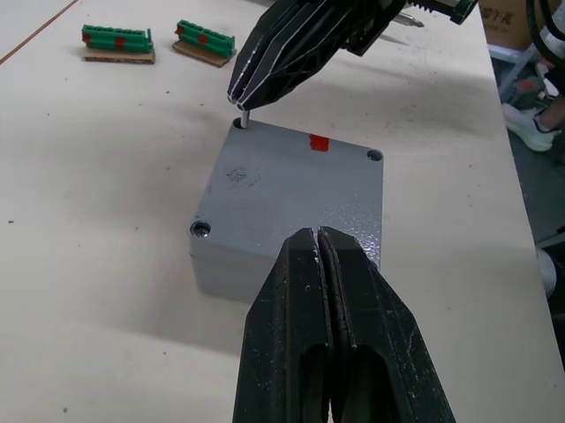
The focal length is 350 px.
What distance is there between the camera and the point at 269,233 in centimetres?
13.3

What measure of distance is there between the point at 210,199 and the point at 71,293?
3.28 inches

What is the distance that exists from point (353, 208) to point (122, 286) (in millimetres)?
113

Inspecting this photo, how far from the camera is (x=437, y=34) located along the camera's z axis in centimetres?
36.1

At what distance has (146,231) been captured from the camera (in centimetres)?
18.1

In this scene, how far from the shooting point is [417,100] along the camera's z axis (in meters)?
0.288

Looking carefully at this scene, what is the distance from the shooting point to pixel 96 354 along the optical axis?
5.75 inches

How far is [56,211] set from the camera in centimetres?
17.9

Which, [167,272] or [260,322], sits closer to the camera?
[260,322]

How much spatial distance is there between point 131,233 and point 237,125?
0.079m

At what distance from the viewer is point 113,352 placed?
0.147 meters

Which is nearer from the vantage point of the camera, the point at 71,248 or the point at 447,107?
the point at 71,248

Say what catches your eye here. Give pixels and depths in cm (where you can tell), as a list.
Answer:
- small screw (243, 117): 15.9 cm
- box (264, 270)

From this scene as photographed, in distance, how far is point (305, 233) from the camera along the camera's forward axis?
9.0 cm

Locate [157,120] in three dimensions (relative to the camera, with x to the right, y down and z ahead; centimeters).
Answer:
(-8.1, -5.9, 22.6)

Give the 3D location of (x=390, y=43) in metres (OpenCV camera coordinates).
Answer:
(0.105, -0.162, 0.333)

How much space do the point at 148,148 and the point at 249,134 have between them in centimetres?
8.5

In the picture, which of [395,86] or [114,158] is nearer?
[114,158]
